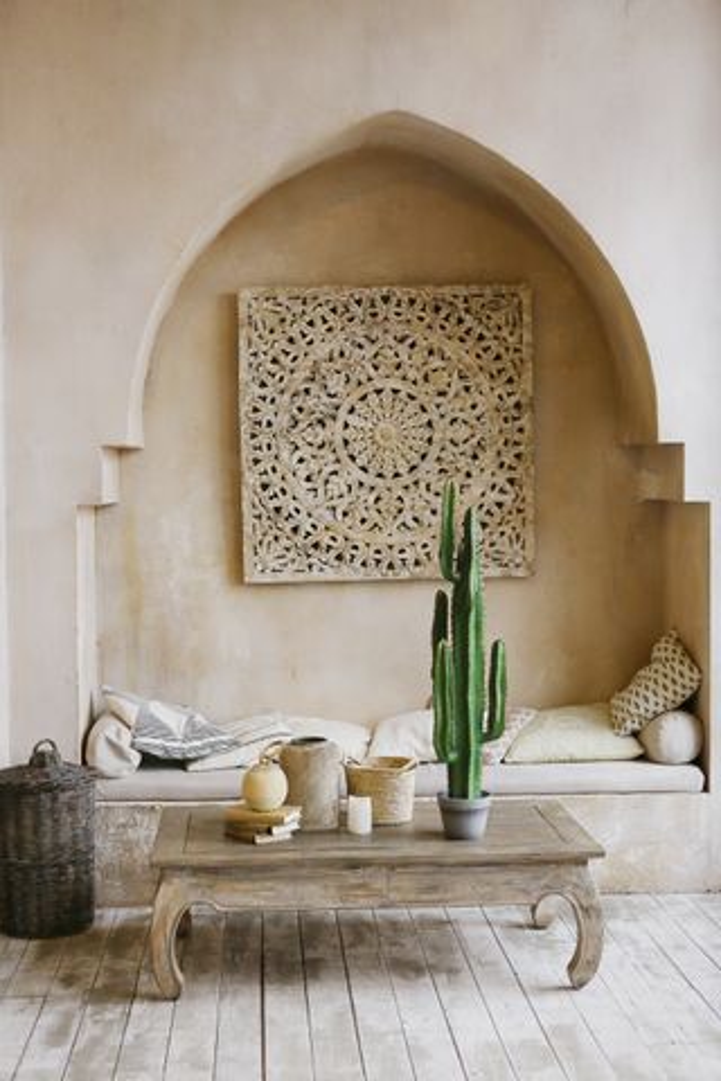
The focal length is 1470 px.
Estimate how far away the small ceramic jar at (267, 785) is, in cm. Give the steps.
Edge pixels: (264, 759), (264, 812)
True size ~ 16.1 cm
Size in pixels = 812 - 759 = 53 px
Depth = focal length * true size / size in pixels = 1470 * 16.1 / 53 = 446.5 cm
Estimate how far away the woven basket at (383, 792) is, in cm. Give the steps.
Edge pixels: (347, 791), (415, 791)
True size ~ 21.3 cm
Size in pixels = 415 - 347 = 68 px
Depth = focal length * true size / size in pixels = 1470 * 21.3 / 68 = 460.5 cm
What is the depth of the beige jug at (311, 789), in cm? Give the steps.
Edge pixels: (307, 736), (321, 831)
True size ~ 29.5 cm
Size in pixels = sqrt((321 - 307)**2 + (831 - 736)**2) = 96 px
Depth = focal length * true size / size in pixels = 1470 * 29.5 / 96 = 451.7 cm
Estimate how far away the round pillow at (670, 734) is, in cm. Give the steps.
Edge pixels: (637, 737), (702, 737)
True size ~ 23.8 cm
Size in pixels = 702 - 637 = 65 px
Depth = focal length * true size / size in pixels = 1470 * 23.8 / 65 = 538.2 cm
